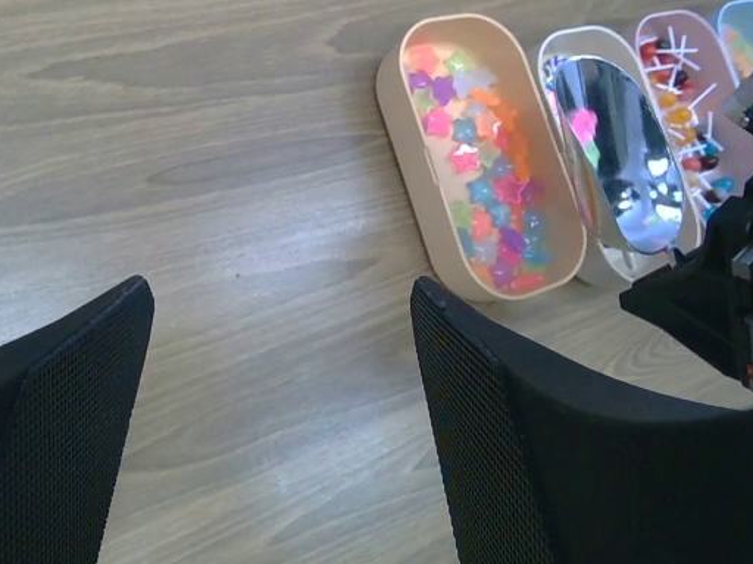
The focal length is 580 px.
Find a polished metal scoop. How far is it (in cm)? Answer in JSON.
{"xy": [619, 163], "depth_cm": 30.2}
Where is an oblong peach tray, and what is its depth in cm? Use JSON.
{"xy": [472, 34], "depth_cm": 40.1}
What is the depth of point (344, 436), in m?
0.344
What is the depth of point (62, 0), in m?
0.339
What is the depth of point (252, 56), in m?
0.373
